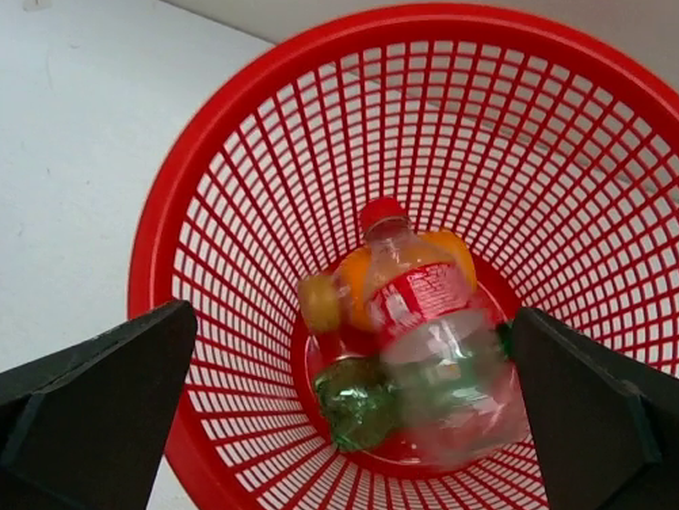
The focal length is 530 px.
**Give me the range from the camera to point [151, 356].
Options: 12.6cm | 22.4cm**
12.6cm

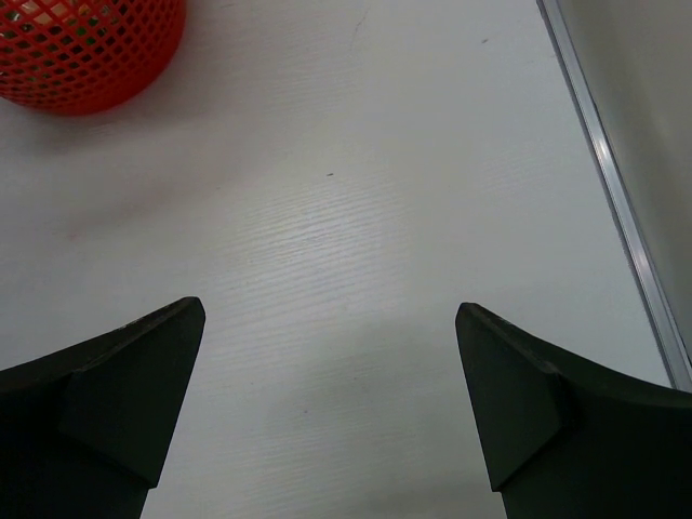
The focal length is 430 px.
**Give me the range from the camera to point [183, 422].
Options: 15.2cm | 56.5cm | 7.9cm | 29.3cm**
29.3cm

